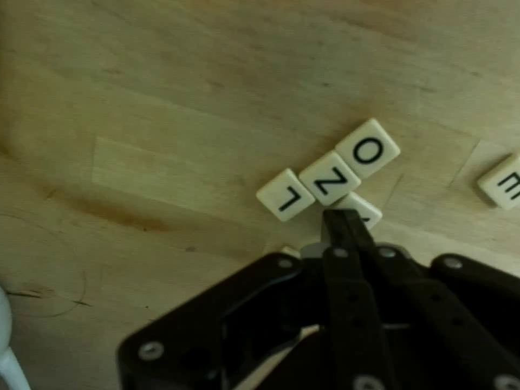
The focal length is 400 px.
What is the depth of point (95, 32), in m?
0.14
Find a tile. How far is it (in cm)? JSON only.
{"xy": [366, 209], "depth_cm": 16.9}
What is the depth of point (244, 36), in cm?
13.9
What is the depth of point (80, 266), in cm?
19.8
